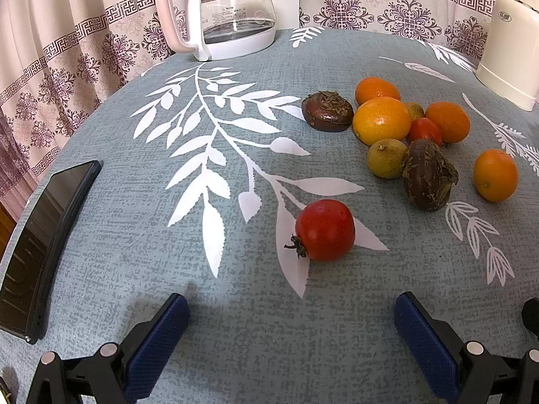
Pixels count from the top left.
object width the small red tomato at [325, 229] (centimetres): 2.9
